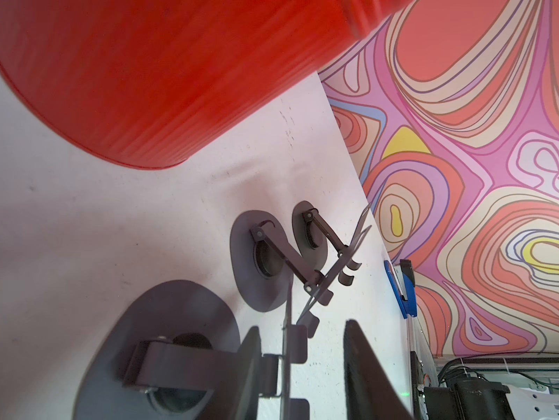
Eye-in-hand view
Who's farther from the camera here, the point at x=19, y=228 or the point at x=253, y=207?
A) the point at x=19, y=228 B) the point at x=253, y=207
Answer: B
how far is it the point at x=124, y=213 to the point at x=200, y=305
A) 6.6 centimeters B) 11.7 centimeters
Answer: A
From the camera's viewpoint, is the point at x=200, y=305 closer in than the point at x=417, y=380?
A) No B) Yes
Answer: B
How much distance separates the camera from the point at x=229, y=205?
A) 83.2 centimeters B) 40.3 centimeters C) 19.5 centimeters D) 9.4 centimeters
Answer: C
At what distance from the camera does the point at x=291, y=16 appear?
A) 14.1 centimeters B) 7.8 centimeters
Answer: B
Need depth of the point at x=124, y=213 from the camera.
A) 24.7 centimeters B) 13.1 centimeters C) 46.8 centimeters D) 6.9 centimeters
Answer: B
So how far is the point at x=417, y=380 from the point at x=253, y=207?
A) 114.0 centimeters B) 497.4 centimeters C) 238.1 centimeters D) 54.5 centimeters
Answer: D
